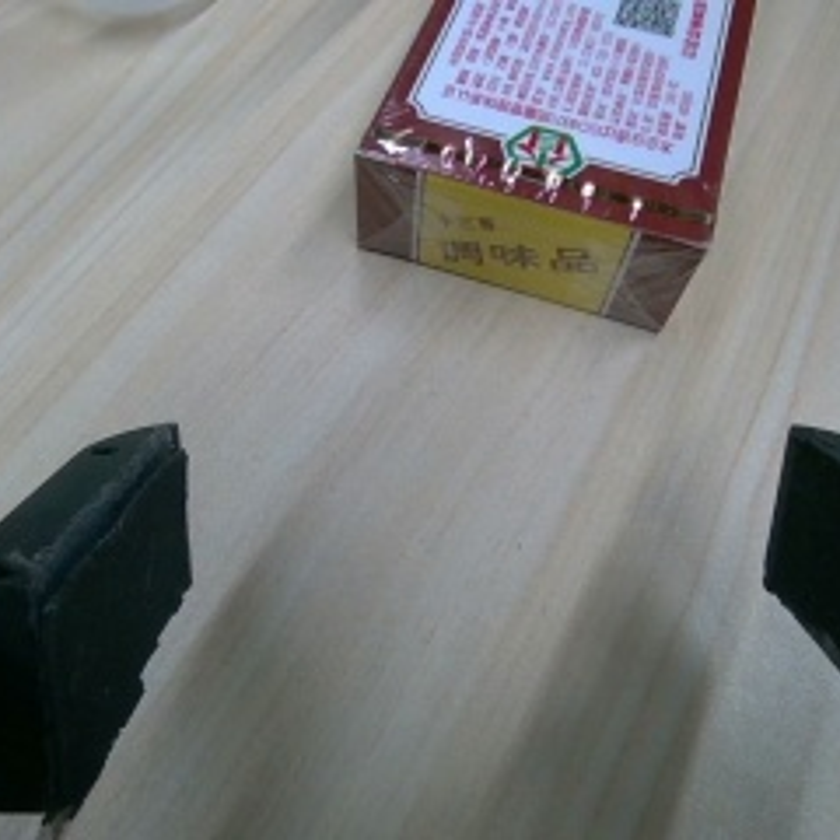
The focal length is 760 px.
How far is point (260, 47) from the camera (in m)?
0.170
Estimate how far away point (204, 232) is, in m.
0.146
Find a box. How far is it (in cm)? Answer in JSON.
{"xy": [544, 148], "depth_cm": 12.7}
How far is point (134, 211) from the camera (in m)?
0.148
